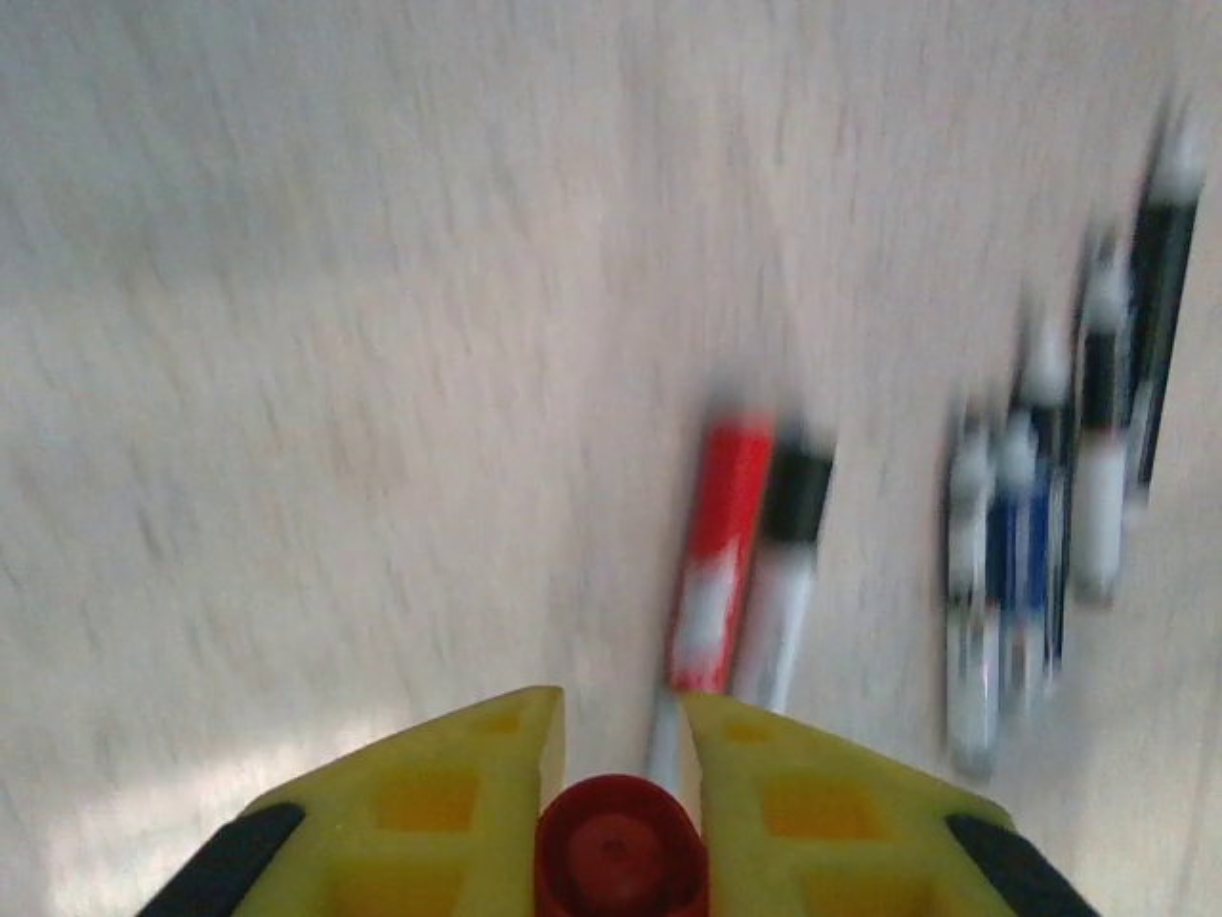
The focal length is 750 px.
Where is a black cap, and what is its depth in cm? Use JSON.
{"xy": [799, 478], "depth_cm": 19.1}
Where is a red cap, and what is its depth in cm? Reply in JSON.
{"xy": [617, 841], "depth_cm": 7.8}
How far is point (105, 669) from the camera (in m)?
0.14
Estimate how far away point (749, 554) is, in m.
0.20
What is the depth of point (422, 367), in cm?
15.3
